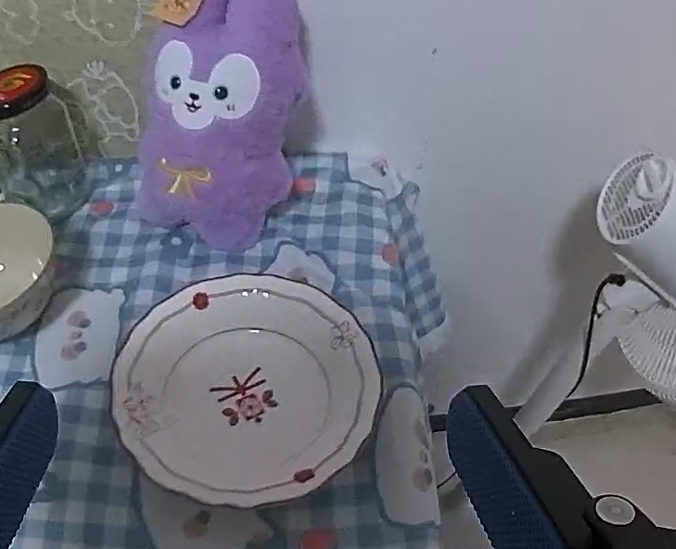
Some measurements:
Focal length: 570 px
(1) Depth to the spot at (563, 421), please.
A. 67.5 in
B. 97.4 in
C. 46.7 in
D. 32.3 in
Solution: C
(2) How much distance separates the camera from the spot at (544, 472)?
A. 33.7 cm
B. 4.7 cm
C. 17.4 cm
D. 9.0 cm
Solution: D
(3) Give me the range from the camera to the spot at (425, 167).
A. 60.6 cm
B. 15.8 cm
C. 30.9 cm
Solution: A
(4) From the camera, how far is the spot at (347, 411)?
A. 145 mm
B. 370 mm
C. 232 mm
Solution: B
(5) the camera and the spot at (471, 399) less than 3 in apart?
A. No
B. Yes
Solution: A
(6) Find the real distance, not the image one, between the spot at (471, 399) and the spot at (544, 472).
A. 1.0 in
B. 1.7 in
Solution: A
